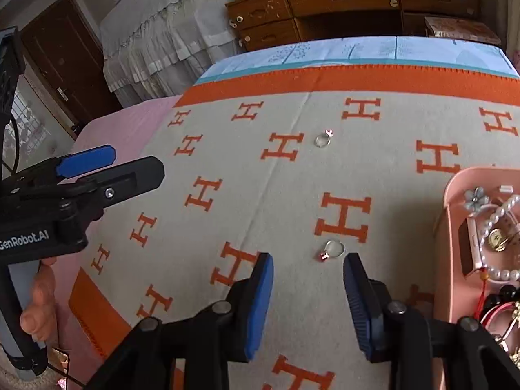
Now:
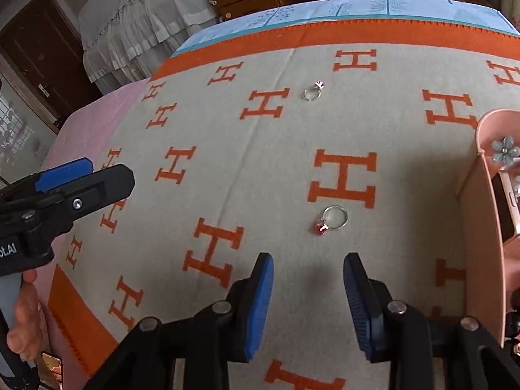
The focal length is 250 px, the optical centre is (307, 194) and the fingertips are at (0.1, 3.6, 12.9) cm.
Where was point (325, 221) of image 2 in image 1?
[326, 251]
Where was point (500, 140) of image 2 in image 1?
[472, 190]
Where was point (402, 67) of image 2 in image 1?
[402, 117]
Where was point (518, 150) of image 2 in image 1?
[487, 199]
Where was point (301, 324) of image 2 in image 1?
[303, 330]
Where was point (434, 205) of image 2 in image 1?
[413, 242]
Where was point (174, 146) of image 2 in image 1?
[202, 176]
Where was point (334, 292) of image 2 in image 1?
[330, 307]
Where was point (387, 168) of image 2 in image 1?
[379, 210]
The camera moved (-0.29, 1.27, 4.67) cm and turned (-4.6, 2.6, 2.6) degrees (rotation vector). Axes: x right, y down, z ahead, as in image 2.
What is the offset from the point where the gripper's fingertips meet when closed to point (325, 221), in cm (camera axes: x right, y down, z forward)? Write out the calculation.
Same point in image 1: (326, 251)
Lens distortion: small
Corrected for the turn = (326, 251) rotated by (4.6, -2.6, -2.6) degrees = (316, 229)
Shift in x = 316 - 325 = -9 px, too small to triangulate
Estimated depth: about 15.9 cm
Right of the camera = (x - centre x) * depth / focal length = (325 - 307) * 15.9 / 250 = 1.1 cm
Down from the camera = (y - centre y) * depth / focal length = (221 - 194) * 15.9 / 250 = 1.7 cm
From the fingertips = (right, down, depth) - fingertips = (1.1, 1.7, 15.9) - (0.1, 3.6, 12.9) = (1.0, -1.9, 3.0) cm
Is that point where the fingertips would close? no
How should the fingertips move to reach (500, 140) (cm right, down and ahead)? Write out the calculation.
Same point in image 1: (472, 190)
Lens distortion: too large to triangulate
Estimated depth: about 12.5 cm
Right of the camera: about 12.6 cm
Down from the camera: about -3.5 cm
From the fingertips = (right, down, depth) - fingertips = (12.6, -3.5, 12.5) - (0.1, 3.6, 12.9) = (12.5, -7.1, -0.4) cm
Is that point where the fingertips would close? no
